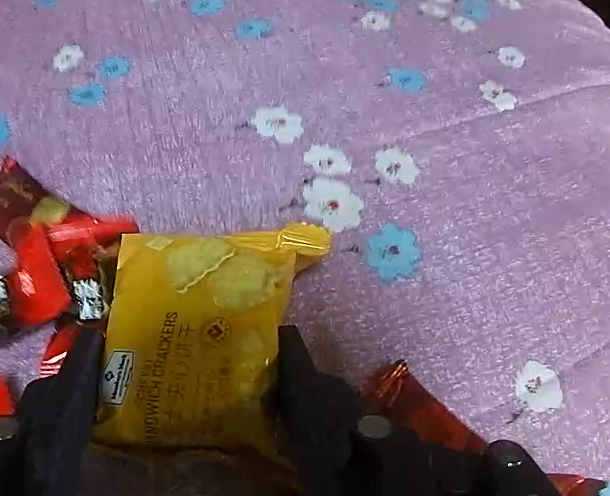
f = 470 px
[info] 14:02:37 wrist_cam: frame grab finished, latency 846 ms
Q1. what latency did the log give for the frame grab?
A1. 846 ms

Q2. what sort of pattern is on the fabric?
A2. it has white and blue flowers scattered over it.

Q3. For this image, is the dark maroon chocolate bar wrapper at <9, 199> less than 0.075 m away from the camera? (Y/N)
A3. N

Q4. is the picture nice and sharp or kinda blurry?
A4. a bit soft and blurry

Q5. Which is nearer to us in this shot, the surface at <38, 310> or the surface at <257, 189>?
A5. surface at <38, 310>

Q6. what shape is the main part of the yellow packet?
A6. it's roughly square.

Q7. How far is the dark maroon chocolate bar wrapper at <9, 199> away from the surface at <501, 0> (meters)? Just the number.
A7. 0.337

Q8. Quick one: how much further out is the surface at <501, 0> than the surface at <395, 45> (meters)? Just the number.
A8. 0.039

